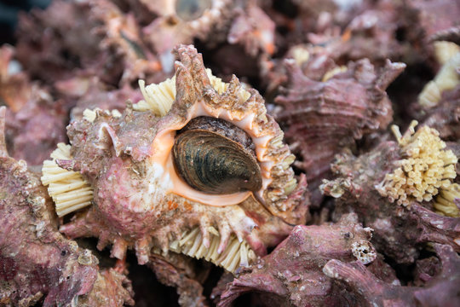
Give an estimate of the distance between the spiny seashell located at [158, 187] and the brown shell located at [215, 160]. (in centimetres) Tell me briefly.
Close to 2.6 cm.

the spiny seashell located at [158, 187] broader than 20 cm
Reply YES or NO.
NO

Not the length, the width: how wide is the brown shell located at [215, 160], in centimetres? Tell me briefly.
About 3.1 cm, judging by the image.

Please tell me the depth of the spiny seashell located at [158, 187] as seen from the camera. (in centimetres) Tell me briefly.
It's 21.7 cm away.

Estimate depth: the brown shell located at [215, 160]. (in centimetres) Tell me briefly.
Close to 21.7 cm.

